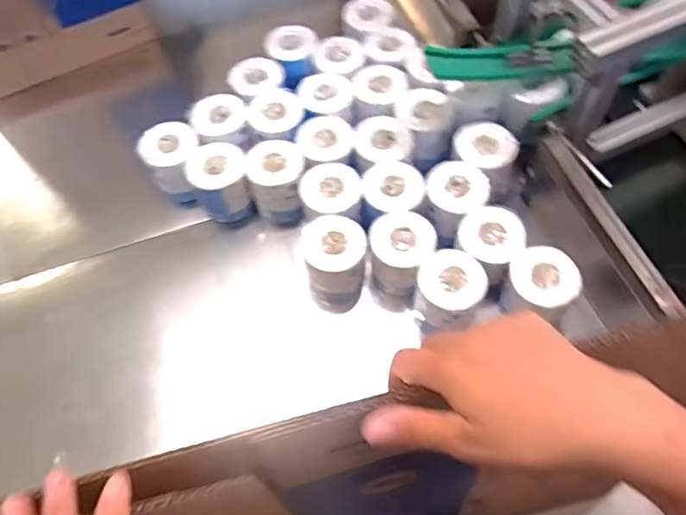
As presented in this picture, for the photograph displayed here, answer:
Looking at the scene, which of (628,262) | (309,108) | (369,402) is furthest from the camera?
(309,108)

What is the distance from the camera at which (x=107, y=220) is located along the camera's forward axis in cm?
128.8

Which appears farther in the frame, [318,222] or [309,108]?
[309,108]

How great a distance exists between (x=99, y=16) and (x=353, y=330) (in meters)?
0.834

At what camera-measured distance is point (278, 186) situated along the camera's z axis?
0.949 m

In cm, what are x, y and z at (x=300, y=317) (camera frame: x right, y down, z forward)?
(-8.6, 12.2, 116.1)

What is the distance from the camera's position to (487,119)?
1017 mm

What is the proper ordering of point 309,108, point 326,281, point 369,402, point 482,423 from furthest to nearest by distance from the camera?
point 309,108
point 326,281
point 369,402
point 482,423

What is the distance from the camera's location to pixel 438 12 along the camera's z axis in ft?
3.683

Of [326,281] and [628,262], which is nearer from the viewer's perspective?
[628,262]

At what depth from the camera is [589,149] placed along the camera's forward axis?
1001mm

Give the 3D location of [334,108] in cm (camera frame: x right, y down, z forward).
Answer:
(-1.6, -26.9, 103.0)

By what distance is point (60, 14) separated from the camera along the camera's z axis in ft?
3.709

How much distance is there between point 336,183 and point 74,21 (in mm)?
678

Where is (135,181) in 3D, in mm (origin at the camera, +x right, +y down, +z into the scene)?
(-483, -176, 1324)

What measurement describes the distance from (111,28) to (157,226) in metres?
0.439

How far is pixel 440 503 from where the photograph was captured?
0.668 meters

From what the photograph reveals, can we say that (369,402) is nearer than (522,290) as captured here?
Yes

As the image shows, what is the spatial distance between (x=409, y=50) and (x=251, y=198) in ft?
1.343

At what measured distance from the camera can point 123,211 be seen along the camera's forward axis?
1309mm

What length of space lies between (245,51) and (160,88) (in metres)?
0.420

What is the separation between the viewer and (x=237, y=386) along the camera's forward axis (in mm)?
1187

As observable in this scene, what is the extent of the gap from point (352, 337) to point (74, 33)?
840 mm
